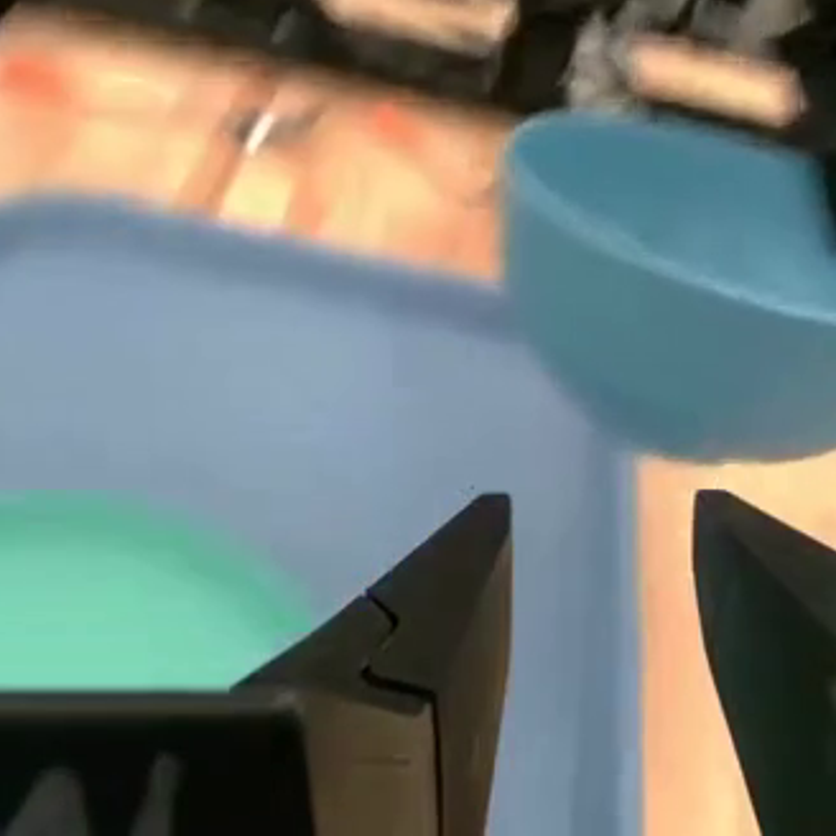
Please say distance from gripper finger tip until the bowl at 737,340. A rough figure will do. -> 97 millimeters.
